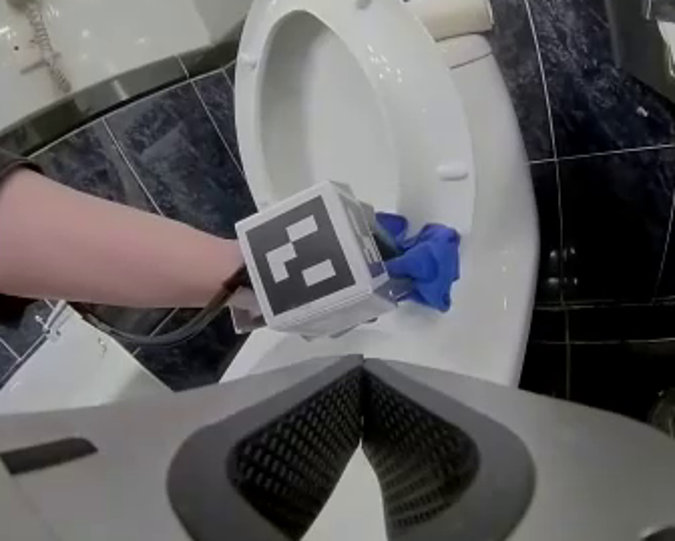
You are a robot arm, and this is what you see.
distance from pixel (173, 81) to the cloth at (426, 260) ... 67.5 centimeters.
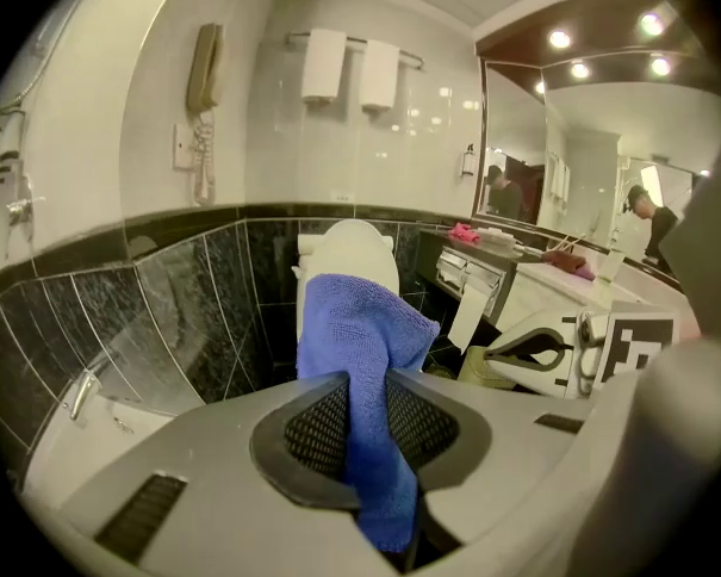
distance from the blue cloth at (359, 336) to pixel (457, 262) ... 69.4 centimeters.
